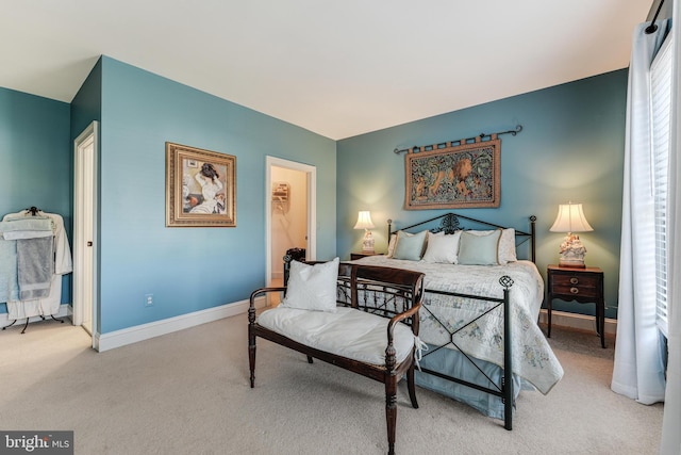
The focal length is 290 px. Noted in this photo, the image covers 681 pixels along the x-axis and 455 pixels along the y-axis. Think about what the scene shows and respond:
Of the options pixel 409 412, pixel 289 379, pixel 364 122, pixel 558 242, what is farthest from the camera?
pixel 364 122

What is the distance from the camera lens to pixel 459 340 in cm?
184

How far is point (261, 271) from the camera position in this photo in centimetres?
408

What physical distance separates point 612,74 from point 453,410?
12.0 feet

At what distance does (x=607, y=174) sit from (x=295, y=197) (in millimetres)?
5329

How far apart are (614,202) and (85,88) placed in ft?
18.9

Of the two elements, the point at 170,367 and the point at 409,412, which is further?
the point at 170,367

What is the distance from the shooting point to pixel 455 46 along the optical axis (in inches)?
99.9

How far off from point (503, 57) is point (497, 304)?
2365 millimetres

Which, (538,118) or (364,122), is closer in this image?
(538,118)

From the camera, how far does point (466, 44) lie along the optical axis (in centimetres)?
251

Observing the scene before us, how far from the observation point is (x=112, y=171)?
2.69 meters

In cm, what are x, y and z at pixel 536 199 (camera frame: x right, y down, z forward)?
(233, -33, 339)

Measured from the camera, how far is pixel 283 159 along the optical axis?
14.3ft

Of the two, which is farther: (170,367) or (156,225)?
(156,225)

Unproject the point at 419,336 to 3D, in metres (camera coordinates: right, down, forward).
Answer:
(0.55, 0.76, 1.99)

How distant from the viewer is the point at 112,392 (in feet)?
6.57

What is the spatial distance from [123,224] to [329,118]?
291 cm

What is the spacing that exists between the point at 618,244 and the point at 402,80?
9.25 ft

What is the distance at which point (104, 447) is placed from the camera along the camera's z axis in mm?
1511

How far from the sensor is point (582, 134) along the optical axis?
10.3 feet

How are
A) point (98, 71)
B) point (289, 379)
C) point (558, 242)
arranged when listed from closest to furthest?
1. point (289, 379)
2. point (98, 71)
3. point (558, 242)

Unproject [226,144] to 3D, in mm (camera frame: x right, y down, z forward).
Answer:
(-1449, -1051, 3625)
